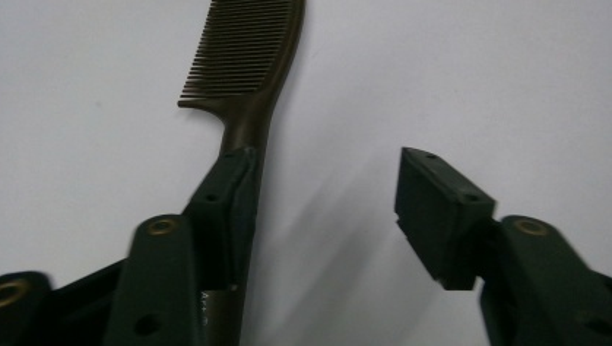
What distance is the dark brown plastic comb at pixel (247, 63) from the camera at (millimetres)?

Somewhere near 148 mm.

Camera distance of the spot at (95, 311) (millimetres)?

The camera is 62 mm from the spot at (95, 311).

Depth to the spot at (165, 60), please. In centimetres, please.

It's 15.9 cm away.

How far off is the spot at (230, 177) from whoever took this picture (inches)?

That's 3.2 in.

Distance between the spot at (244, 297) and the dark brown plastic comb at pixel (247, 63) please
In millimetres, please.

Estimated: 102 mm.

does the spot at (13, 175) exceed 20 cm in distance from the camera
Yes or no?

no

